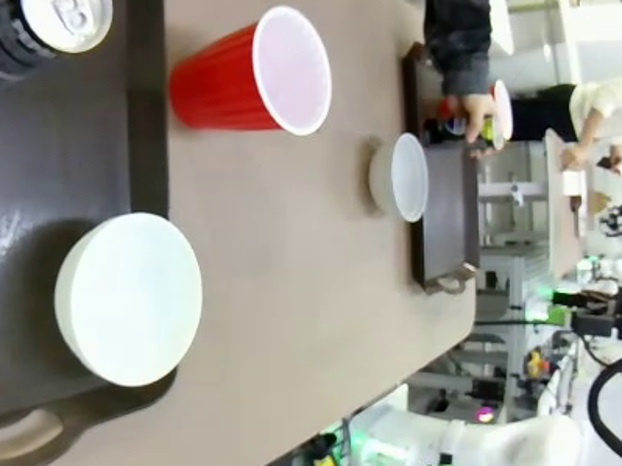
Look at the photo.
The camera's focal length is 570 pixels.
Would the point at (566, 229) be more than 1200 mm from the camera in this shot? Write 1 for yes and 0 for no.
1
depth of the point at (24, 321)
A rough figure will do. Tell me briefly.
Roughly 330 mm from the viewpoint.
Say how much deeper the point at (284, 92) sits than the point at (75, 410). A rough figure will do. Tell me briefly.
110 mm, approximately.
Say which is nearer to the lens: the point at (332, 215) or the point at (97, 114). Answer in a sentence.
The closer one is the point at (97, 114).
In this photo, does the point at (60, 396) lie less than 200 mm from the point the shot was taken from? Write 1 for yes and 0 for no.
0
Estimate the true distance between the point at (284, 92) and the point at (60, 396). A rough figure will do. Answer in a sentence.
It comes to 296 mm.
